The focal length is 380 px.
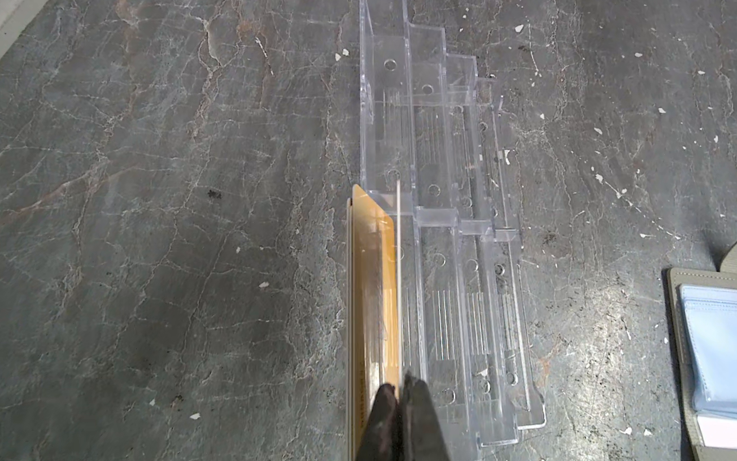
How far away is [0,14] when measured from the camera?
0.933 ft

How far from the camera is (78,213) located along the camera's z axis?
0.829ft

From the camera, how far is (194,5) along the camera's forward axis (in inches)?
11.46

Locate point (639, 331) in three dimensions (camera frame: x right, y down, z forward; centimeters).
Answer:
(18.0, 6.2, 24.1)

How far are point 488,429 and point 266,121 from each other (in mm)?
235

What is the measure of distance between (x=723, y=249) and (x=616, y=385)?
0.429ft

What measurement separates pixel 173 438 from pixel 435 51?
0.29m

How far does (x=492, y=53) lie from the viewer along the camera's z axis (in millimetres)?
289

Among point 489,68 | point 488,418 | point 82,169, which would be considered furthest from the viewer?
point 489,68

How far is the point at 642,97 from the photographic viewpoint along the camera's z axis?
0.28m

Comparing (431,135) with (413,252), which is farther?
(431,135)

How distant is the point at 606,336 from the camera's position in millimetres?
240

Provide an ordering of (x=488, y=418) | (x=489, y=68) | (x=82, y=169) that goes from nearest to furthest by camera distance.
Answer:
(x=488, y=418)
(x=82, y=169)
(x=489, y=68)

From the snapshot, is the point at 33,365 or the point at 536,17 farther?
the point at 536,17

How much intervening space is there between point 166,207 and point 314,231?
94 millimetres

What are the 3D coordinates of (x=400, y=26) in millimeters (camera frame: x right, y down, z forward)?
(26, -153, 291)

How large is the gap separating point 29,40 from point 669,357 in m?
0.48

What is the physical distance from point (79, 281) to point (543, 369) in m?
0.28

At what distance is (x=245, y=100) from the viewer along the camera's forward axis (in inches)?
10.75

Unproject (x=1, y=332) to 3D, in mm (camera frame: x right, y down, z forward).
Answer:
(-202, 52, 237)

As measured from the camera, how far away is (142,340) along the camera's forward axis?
236 millimetres

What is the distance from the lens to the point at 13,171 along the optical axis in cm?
25.8

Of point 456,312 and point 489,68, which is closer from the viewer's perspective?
point 456,312
